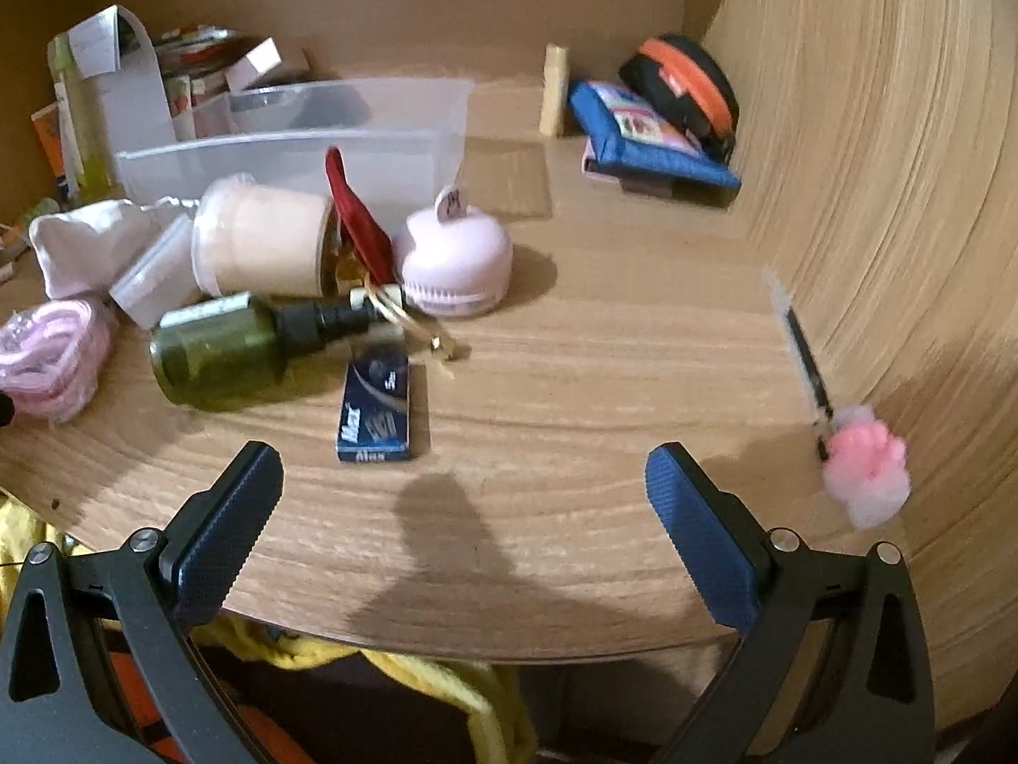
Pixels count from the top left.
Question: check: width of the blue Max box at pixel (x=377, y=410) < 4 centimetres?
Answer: Yes.

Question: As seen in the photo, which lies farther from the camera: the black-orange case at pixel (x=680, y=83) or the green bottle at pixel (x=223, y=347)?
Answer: The black-orange case is the more distant one.

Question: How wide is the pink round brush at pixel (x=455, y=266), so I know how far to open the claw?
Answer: Around 6.2 centimetres, I'd say.

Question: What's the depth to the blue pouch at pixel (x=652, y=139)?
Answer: Somewhere near 29.5 centimetres.

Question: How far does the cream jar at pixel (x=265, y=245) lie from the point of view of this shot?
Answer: About 18.8 centimetres from the camera.

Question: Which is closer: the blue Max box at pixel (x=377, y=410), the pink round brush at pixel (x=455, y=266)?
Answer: The blue Max box.

